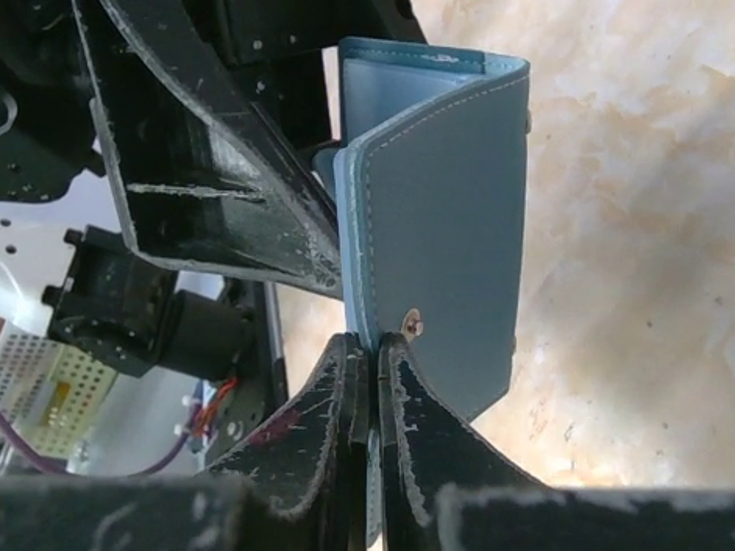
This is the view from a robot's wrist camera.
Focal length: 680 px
Estimate the camera's range to point <415, 489>.
A) 69 millimetres
B) 136 millimetres
Answer: A
Camera distance of point <373, 383>?
A) 26 millimetres
B) 43 millimetres
C) 71 millimetres
D) 119 millimetres
Answer: D
Are the camera and point <77, 415> separated by more than 600 millimetres?
A) No
B) Yes
Answer: B
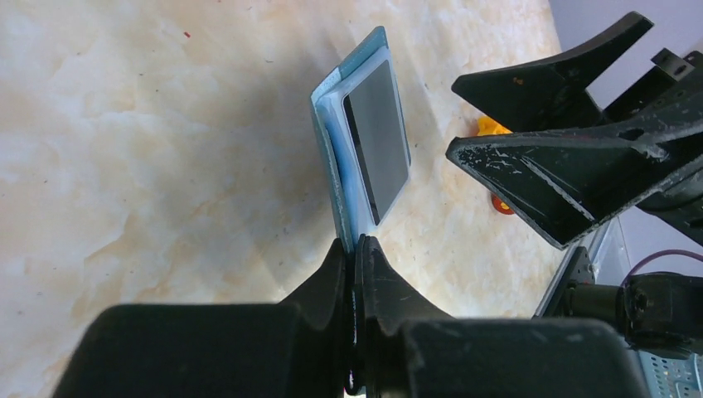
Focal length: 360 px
Estimate the camera's range to point <673, 350>.
A) 1225 millimetres
B) 675 millimetres
C) 372 millimetres
D) 205 millimetres
Answer: C
Camera distance of point <427, 215>?
A) 314 millimetres
B) 166 millimetres
Answer: A
Are the camera and point <396, 47> separated by more than 480 millimetres?
A) Yes
B) No
Answer: B
